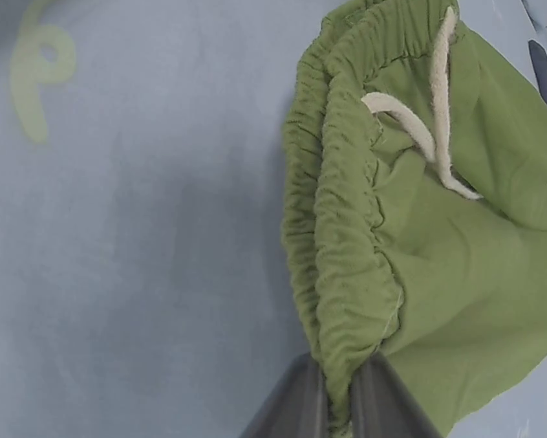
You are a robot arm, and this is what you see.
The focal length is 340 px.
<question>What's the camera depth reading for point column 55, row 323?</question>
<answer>3.6 in.</answer>
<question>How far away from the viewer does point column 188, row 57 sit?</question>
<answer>4.7 in.</answer>
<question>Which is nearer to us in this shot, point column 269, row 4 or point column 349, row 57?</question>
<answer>Point column 349, row 57.</answer>
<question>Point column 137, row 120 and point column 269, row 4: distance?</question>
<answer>3.5 in.</answer>
